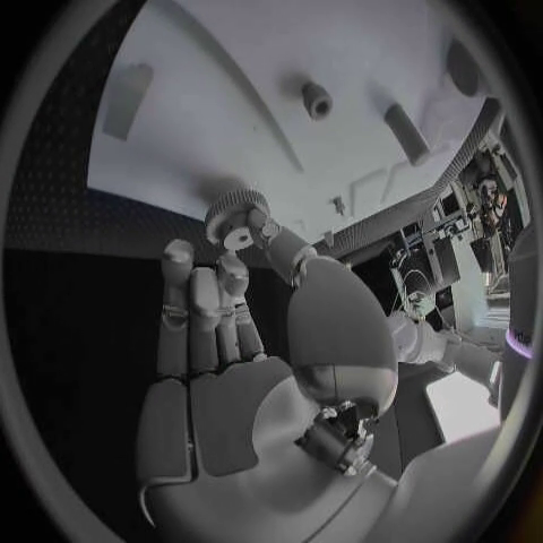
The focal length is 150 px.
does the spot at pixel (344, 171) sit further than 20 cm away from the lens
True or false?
False
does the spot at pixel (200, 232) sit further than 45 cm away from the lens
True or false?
False
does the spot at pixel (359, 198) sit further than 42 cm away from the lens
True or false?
False
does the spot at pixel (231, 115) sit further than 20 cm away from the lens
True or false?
False
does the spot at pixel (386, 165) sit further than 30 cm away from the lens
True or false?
False
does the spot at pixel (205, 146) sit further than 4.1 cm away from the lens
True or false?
True
